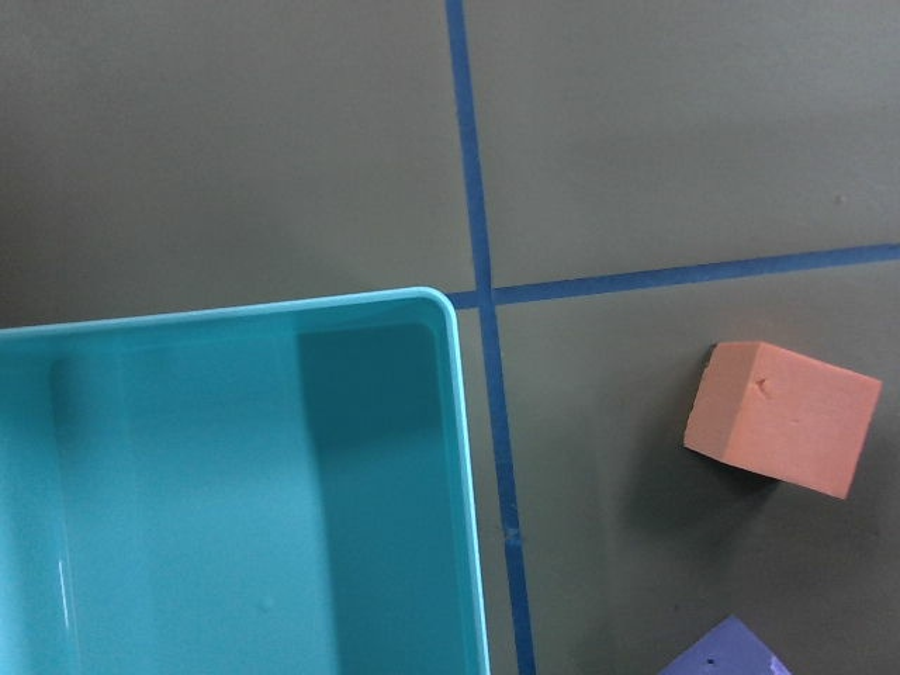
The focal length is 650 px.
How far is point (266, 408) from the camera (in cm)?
36.9
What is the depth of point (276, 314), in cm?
28.4
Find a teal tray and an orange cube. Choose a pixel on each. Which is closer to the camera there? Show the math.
Teal tray: at (235, 485), depth ≈ 36.8 cm
Orange cube: at (779, 414), depth ≈ 31.4 cm
Comparison: 31.4 < 36.8
Closer to the camera: orange cube
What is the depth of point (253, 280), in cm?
37.0
